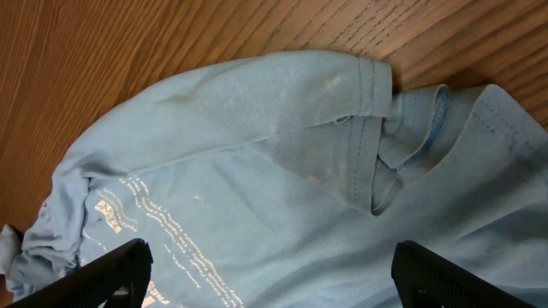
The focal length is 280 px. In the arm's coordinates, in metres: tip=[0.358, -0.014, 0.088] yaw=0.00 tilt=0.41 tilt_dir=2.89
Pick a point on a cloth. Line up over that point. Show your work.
Cloth: pixel (214, 180)
Going straight down, the gripper lands at: (321, 176)
Error right in the image ≈ -0.092 m
Error up in the image ≈ -0.031 m
Image right, in the arm's axes = (cos(yaw), sin(yaw)) = (cos(0.00), sin(0.00)) = (1.000, 0.000)
Image up, in the arm's axes = (-sin(yaw), cos(yaw)) = (0.000, 1.000)
Move = error right × image right + error up × image up = -0.092 × (1.000, 0.000) + (-0.031) × (0.000, 1.000) = (-0.092, -0.031) m
Target = tip + move = (0.358, -0.014) + (-0.092, -0.031) = (0.266, -0.045) m
Distance to move = √((-0.092)² + (-0.031)²) = 0.097 m
Lined up already (within 0.02 m)? 0.097 ≥ 0.02, so no
